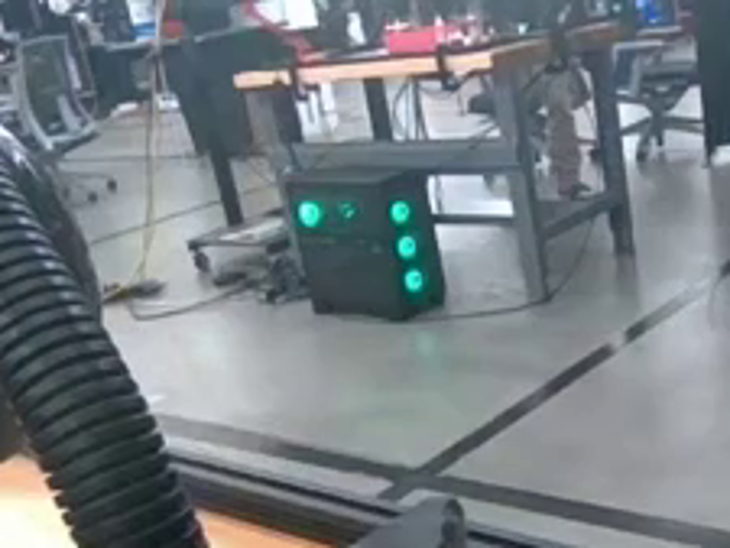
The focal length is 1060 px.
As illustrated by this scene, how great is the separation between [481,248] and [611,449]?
1.792 m

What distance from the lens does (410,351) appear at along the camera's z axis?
2.975m

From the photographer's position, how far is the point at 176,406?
293.5 centimetres

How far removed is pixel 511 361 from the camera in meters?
2.756

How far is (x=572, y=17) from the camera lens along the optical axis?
120.03 inches

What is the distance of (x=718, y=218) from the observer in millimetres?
3677

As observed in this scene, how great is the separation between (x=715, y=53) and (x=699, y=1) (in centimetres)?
18.6

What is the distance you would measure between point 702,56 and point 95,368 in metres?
3.804

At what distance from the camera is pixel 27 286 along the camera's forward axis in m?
0.204

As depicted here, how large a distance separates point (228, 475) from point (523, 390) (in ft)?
6.667

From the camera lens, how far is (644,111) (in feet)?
13.837

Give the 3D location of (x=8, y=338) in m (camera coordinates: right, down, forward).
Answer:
(-0.060, 0.012, 0.199)

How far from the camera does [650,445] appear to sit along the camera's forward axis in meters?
2.110

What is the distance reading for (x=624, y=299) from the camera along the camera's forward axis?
3.054 meters

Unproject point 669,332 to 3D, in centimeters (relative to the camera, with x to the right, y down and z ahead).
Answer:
(81.8, 15.0, 274.6)

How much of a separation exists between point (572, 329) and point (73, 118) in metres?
2.093

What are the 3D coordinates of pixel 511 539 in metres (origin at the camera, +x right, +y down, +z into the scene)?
(0.062, 0.114, 0.443)

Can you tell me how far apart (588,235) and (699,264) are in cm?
61.3
